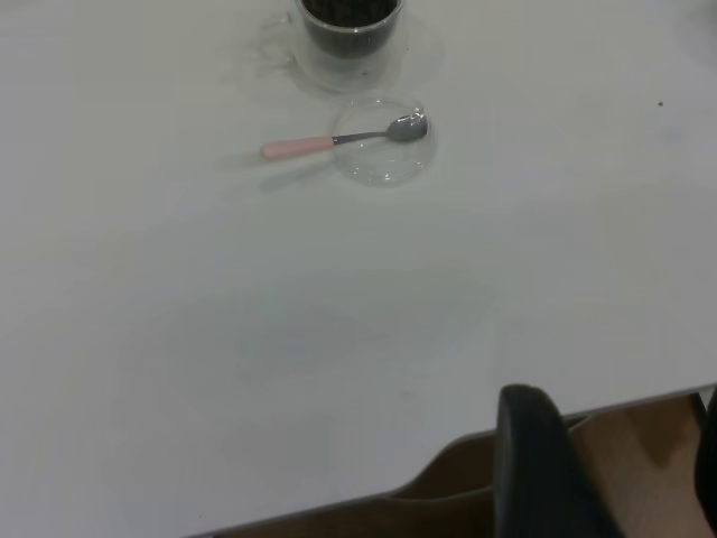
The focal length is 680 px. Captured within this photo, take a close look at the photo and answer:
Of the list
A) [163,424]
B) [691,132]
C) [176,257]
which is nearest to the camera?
[163,424]

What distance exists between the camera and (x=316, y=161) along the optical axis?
1.815 ft

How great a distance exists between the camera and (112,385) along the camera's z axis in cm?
47.3

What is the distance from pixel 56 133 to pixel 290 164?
19.1 centimetres

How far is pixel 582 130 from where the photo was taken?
57.0 centimetres

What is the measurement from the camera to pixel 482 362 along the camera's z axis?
485 millimetres

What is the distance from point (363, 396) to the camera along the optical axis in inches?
18.63

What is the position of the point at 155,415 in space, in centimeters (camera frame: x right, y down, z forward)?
(-14.2, 9.3, 46.5)

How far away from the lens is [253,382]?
47.5 cm

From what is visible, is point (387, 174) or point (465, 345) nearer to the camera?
point (465, 345)

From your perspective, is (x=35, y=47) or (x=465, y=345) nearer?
(x=465, y=345)

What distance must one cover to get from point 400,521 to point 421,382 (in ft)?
2.392

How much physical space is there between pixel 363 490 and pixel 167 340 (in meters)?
0.173

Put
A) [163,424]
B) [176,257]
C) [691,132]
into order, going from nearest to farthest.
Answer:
[163,424], [176,257], [691,132]

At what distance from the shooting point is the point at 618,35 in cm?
61.4

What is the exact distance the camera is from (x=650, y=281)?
1.686 ft

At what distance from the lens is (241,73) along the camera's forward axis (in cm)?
58.9

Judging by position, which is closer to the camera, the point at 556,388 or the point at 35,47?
the point at 556,388

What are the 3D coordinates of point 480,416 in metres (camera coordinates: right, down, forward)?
(0.078, 0.095, 0.469)

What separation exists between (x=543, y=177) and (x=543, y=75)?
10.4 centimetres

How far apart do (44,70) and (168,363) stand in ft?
0.955

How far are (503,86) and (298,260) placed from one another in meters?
0.236

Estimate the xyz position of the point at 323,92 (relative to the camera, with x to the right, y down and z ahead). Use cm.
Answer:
(-3.6, -15.6, 58.2)
